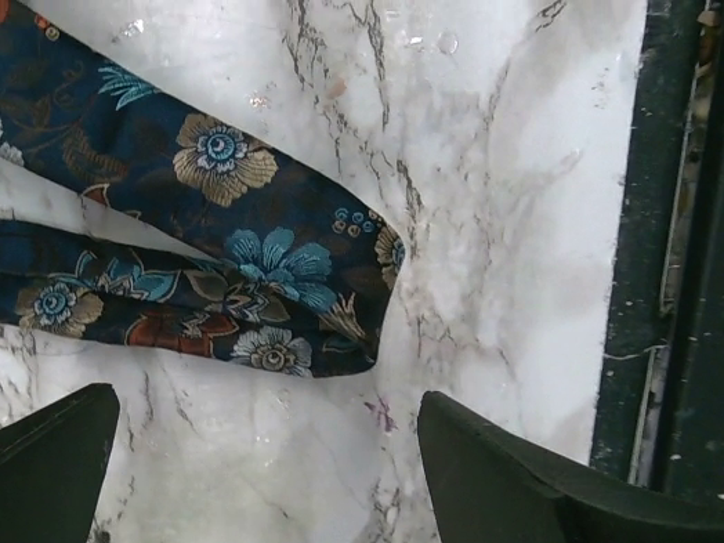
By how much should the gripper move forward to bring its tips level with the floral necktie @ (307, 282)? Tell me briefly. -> Around 16 mm to go.
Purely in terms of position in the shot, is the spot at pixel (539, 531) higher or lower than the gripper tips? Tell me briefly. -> In the shot, the spot at pixel (539, 531) appears lower than the gripper tips.
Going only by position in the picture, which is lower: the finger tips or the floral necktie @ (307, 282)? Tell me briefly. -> In the picture, the finger tips appear lower than the floral necktie @ (307, 282).
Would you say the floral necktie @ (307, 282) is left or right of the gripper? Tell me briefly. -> I'm going with right.
